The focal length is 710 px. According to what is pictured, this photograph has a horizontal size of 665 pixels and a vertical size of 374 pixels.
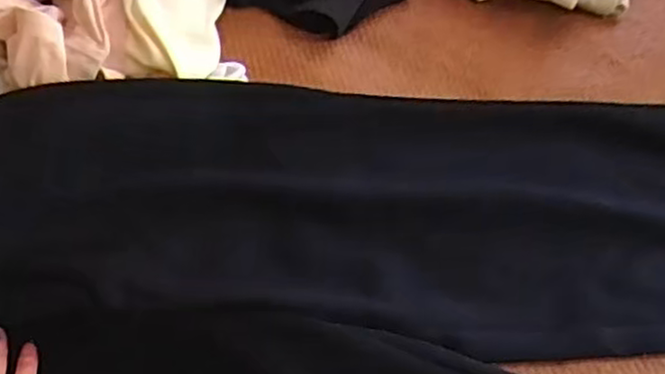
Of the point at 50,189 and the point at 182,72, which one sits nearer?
the point at 50,189

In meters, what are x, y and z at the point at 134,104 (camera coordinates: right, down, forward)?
(-0.166, -0.068, 0.589)

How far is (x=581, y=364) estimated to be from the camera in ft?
1.934

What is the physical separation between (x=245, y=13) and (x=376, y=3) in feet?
0.445

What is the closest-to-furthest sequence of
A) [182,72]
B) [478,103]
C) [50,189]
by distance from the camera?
[50,189] → [182,72] → [478,103]

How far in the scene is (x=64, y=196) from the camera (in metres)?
0.574

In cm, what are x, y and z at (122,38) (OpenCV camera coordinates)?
(-18.8, -13.1, 63.3)

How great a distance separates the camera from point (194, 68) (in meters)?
0.651

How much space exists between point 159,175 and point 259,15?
0.235 m

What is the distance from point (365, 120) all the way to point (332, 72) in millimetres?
61

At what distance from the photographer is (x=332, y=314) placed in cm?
58.2

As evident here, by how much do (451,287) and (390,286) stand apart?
51 millimetres

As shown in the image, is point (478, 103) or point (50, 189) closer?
point (50, 189)

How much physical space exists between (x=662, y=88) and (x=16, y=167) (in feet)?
2.005

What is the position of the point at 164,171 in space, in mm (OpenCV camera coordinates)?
(-141, -12, 584)

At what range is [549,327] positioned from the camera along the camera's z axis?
0.598m

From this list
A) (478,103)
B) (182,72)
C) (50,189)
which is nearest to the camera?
(50,189)

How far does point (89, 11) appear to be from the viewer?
61.6cm

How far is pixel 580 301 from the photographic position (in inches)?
23.98

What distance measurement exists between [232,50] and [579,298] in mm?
392

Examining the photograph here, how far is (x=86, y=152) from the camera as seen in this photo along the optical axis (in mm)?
578

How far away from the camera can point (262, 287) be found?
57.5 centimetres
